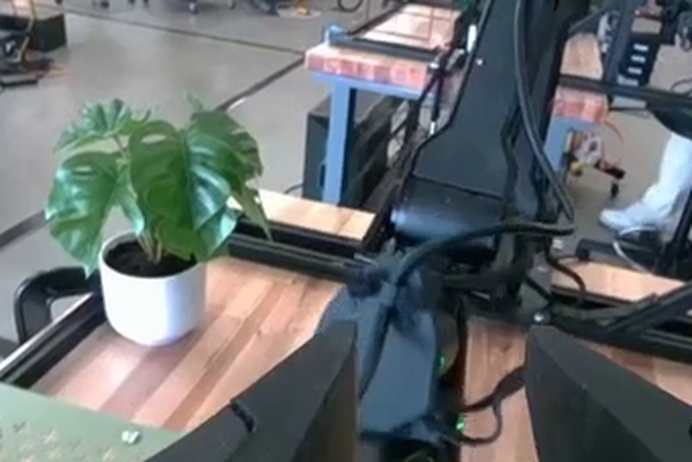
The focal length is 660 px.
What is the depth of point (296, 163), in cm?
317.4
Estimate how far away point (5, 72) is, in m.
3.818
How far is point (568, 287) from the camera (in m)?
0.752
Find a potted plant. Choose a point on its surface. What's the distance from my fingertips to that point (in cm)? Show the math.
Where the fingertips would meet: at (443, 364), depth ≈ 11.0 cm
Potted plant: at (163, 174), depth ≈ 50.1 cm
Ahead = object depth - fingertip depth = 50.1 - 11.0 = 39.1 cm
Right of the fingertips ≈ -17.7 cm
Down from the fingertips ≈ -7.7 cm
Straight-line distance = sqrt(ahead^2 + right^2 + down^2) = sqrt(39.1^2 + (-17.7)^2 + (-7.7)^2) = 43.6 cm
